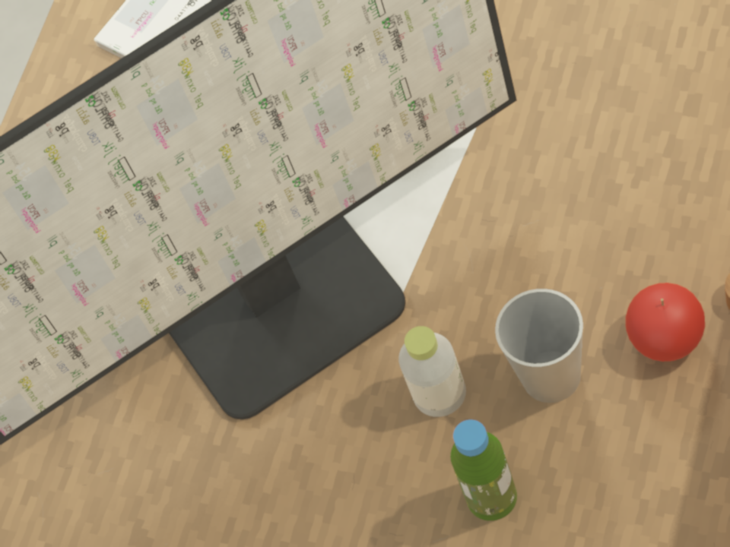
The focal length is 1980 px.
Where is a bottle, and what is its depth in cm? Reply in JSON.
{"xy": [432, 372], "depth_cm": 188.5}
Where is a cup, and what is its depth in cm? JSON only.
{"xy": [543, 339], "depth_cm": 194.8}
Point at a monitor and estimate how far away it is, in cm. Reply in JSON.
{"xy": [228, 193], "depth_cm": 184.4}
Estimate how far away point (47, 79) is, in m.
2.262
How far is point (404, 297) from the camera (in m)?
2.021
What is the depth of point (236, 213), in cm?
187.5
